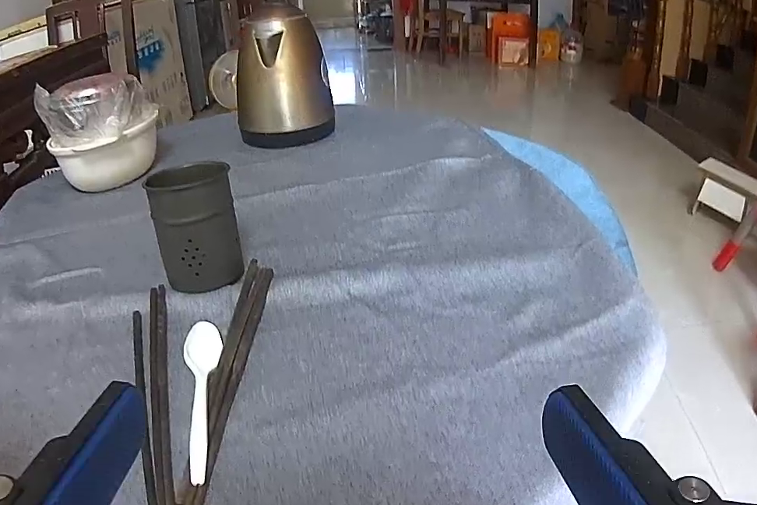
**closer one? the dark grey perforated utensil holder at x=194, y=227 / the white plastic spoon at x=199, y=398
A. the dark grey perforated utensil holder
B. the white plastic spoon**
B

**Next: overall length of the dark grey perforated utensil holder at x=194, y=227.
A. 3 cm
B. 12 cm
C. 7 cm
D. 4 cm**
B

